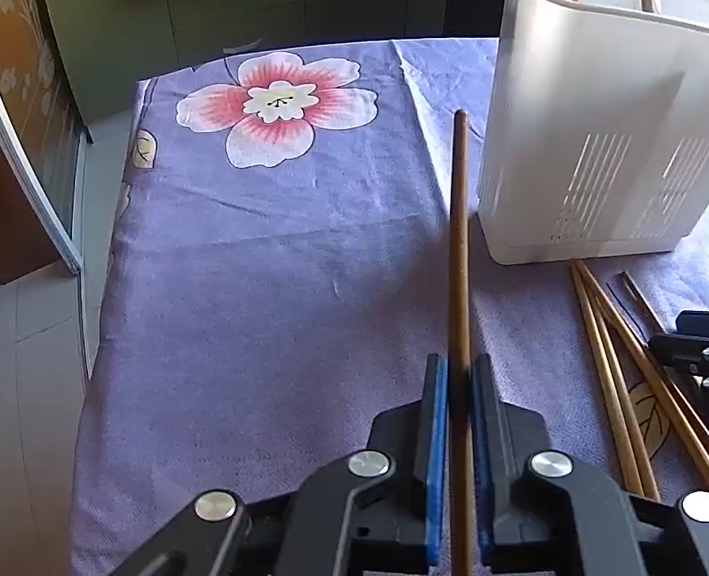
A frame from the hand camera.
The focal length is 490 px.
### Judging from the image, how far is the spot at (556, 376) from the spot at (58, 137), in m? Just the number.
1.538

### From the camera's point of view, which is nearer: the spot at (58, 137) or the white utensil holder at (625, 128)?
white utensil holder at (625, 128)

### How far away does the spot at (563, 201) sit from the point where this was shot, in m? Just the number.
0.221

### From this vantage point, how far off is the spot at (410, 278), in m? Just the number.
0.265

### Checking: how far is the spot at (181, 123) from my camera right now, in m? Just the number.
0.368

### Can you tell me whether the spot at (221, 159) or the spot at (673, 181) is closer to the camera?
spot at (673, 181)

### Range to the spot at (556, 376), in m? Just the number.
0.224

